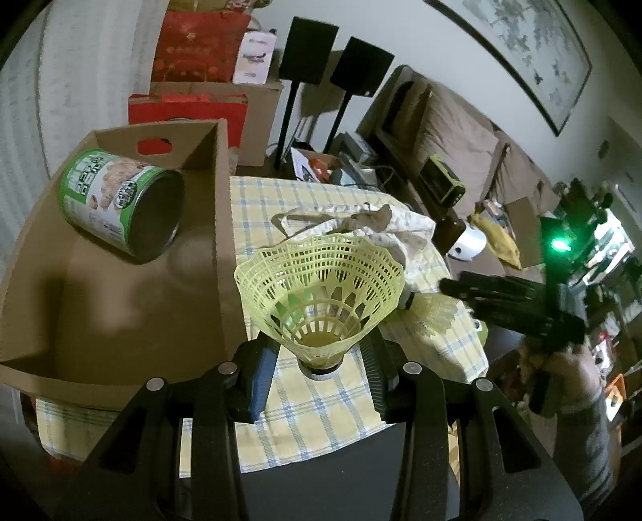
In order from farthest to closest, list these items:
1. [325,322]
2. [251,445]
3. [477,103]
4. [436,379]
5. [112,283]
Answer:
[477,103]
[112,283]
[251,445]
[325,322]
[436,379]

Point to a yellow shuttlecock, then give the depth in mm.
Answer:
(321,293), 127 mm

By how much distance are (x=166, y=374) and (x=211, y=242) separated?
162 millimetres

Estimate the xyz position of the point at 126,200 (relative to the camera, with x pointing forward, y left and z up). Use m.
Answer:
(0.166, 0.170, 0.051)

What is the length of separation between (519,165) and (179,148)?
5.492 feet

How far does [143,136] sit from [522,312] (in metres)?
0.51

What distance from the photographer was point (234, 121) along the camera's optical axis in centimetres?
50.9

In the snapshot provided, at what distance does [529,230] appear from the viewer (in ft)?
2.97

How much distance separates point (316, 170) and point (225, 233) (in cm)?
65.0

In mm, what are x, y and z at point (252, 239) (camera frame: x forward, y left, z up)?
(308, 84, 25)

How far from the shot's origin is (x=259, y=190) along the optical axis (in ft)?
1.23

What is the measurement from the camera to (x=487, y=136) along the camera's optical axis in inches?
36.27

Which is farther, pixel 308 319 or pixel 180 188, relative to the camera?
pixel 180 188

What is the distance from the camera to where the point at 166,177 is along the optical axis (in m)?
0.20

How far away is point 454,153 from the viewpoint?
869 millimetres

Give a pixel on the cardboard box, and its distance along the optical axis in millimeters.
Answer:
[223,241], 174 millimeters

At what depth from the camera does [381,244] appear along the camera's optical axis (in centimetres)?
30.5

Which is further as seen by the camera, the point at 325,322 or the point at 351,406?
the point at 351,406

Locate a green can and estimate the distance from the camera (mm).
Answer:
(120, 204), 165 mm

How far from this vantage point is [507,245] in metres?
0.93
